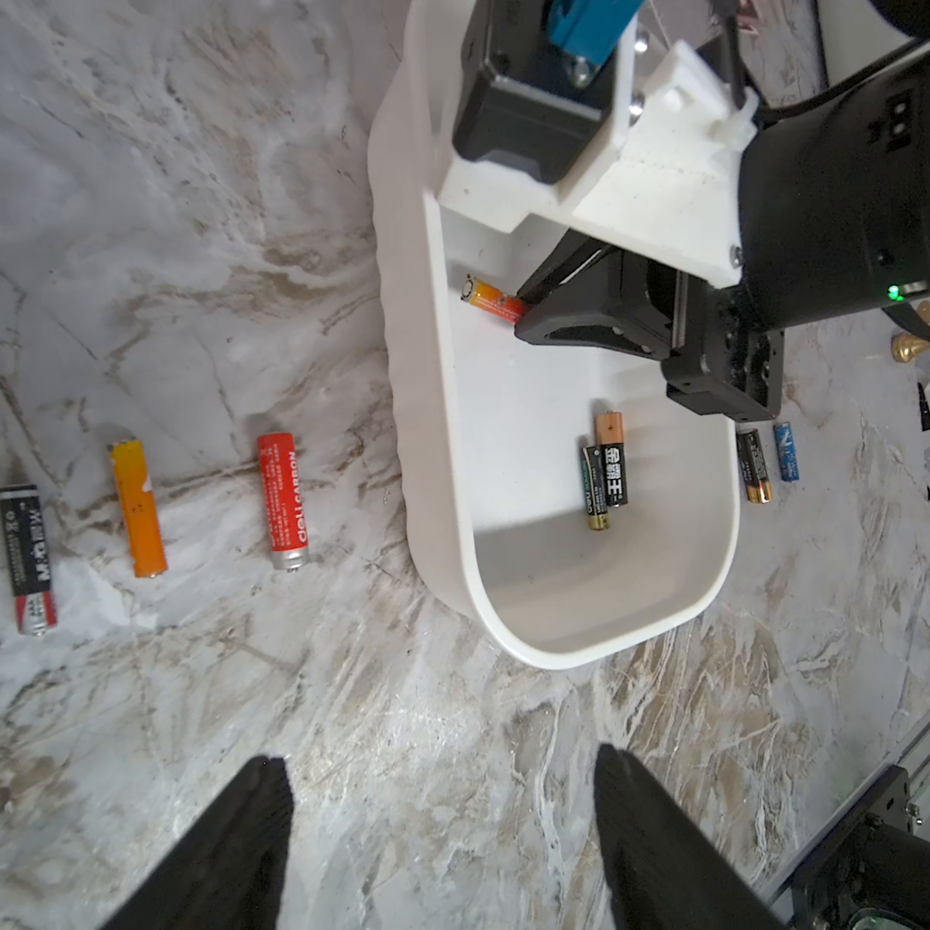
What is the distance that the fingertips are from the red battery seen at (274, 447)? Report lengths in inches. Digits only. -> 5.2
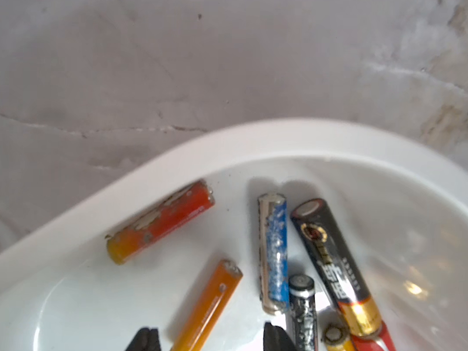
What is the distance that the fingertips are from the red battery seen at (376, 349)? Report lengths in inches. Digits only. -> 2.6
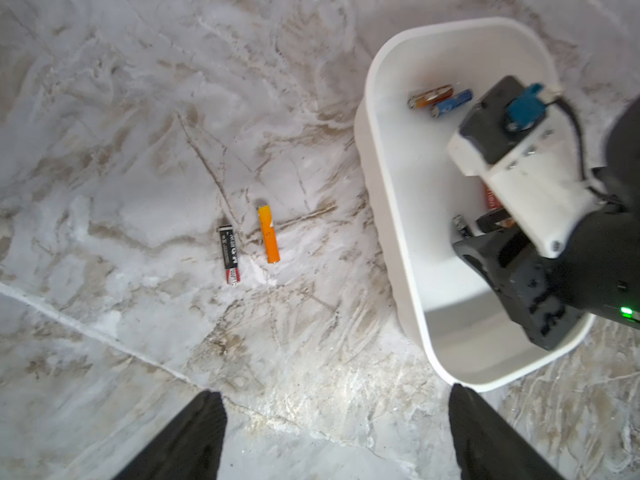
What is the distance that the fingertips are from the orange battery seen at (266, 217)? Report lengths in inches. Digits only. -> 6.4
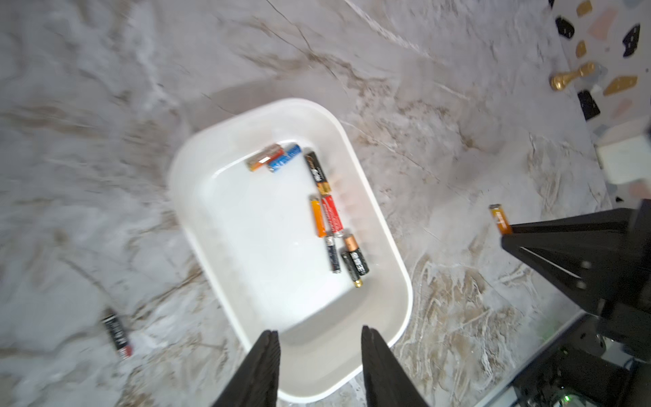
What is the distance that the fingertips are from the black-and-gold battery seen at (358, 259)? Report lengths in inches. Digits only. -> 7.5
